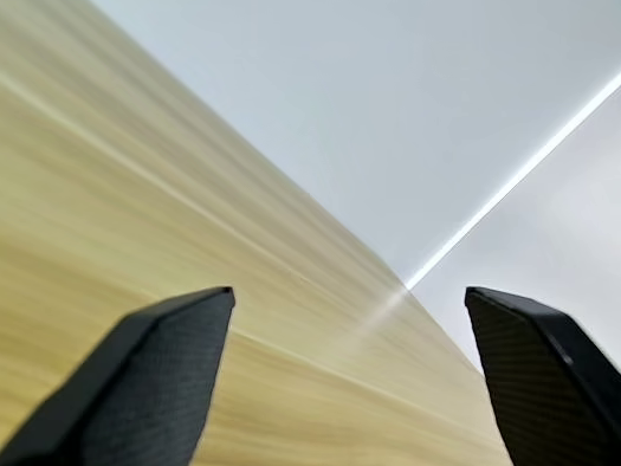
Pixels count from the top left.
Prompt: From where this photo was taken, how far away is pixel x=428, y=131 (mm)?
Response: About 719 millimeters.

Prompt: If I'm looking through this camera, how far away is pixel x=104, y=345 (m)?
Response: About 0.059 meters.

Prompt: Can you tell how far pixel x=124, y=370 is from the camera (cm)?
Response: About 5.4 centimeters.

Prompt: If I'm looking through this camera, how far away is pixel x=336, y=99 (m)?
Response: About 0.606 meters.

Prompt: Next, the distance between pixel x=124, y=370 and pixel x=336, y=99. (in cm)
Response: About 60.3 centimeters.

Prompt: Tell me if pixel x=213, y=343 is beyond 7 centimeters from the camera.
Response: Yes.

